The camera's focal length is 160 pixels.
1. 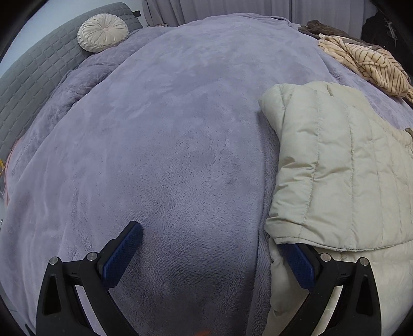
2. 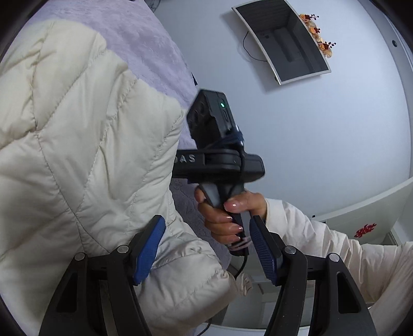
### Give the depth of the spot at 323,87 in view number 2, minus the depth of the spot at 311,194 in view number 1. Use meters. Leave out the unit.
0.722

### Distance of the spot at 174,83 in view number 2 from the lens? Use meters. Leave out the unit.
0.356

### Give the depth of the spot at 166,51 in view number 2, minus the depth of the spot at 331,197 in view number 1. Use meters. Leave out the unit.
0.259

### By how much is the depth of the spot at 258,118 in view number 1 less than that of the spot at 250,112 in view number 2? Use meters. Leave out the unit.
0.965

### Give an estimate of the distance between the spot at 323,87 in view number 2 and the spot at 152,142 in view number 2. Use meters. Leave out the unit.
1.309

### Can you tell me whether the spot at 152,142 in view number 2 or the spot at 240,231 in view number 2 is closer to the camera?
spot at 152,142 in view number 2

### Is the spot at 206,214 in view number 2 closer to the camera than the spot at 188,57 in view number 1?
yes

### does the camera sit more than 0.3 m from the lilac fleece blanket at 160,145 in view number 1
no

